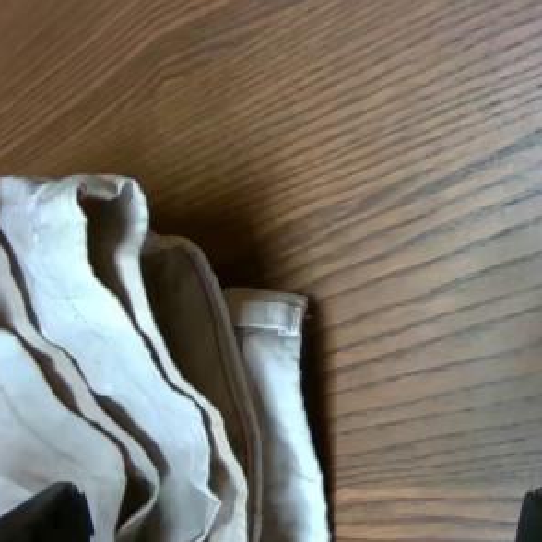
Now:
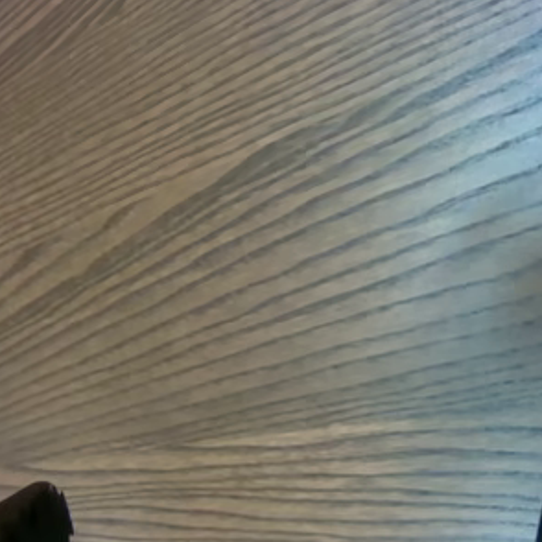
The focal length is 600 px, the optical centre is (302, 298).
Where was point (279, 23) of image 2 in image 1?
[298, 114]
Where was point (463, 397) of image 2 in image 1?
[467, 467]
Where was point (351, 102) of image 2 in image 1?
[363, 187]
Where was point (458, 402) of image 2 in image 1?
[462, 472]
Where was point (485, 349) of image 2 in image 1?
[488, 422]
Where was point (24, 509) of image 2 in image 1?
on the gripper
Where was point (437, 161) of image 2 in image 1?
[443, 244]
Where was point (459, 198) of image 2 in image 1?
[463, 279]
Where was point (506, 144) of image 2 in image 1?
[506, 232]
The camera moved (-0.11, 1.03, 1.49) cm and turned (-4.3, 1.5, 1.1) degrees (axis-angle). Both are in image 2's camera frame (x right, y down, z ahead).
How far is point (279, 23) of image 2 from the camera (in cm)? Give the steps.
In image 1: (298, 114)
Lens distortion: small
Without the rotation = (298, 114) rotated by (4.3, -1.5, -1.1) degrees = (278, 64)
Shift in y = 64 − 23 = 41 px
Pixels from centre = 64 − 298 = -234 px
Depth = (focal length × move down − pixels from centre × move ahead) / shift = (600 × 1.03 − (-234) × 1.49) / 41 = (618 − (-348.66)) / 41 = 966.66 / 41 = 23.6 cm
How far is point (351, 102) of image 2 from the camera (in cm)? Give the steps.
In image 1: (363, 187)
Lens distortion: small
Without the rotation = (363, 187) rotated by (4.3, -1.5, -1.1) degrees = (345, 139)
Shift in y = 139 − 102 = 37 px
Pixels from centre = 139 − 298 = -159 px
Depth = (focal length × move down − pixels from centre × move ahead) / shift = (600 × 1.03 − (-159) × 1.49) / 37 = (618 − (-236.91)) / 37 = 854.91 / 37 = 23.1 cm
